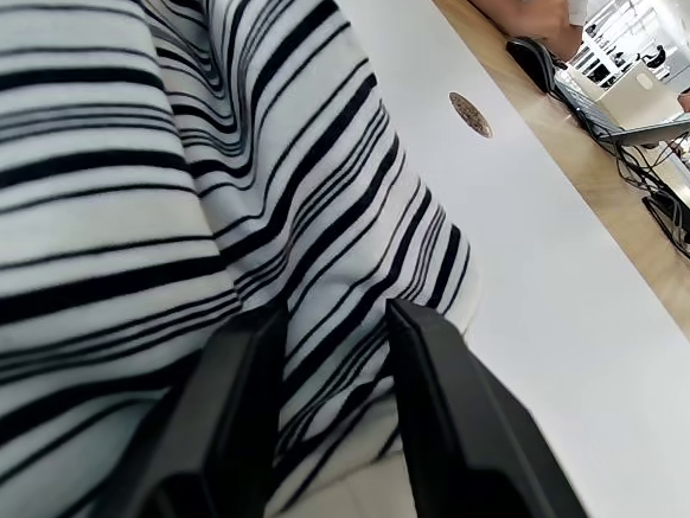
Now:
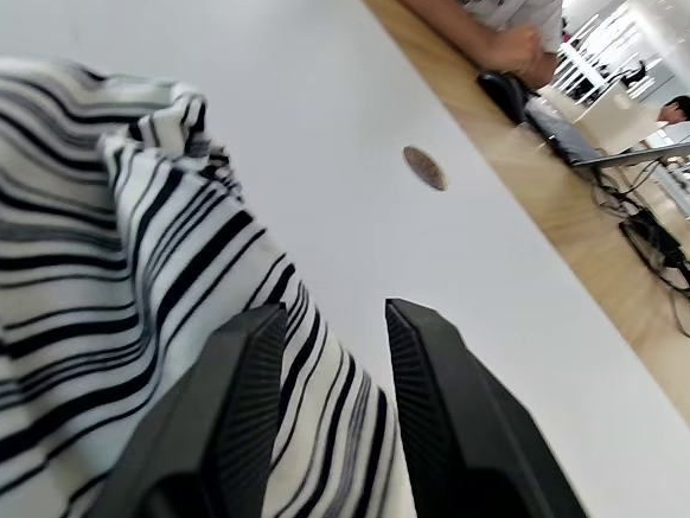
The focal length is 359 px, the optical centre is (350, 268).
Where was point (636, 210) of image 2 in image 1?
[657, 188]
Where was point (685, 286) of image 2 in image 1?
out of view
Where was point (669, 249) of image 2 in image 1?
out of view
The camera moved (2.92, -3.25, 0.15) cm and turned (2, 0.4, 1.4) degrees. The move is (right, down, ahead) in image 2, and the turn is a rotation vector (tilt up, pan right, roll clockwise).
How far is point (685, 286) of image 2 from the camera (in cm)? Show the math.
Same point in image 1: out of view, so can't triangulate
Depth by eye ≈ 56.2 cm
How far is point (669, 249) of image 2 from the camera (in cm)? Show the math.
Same point in image 1: out of view, so can't triangulate
Depth by eye ≈ 58.9 cm
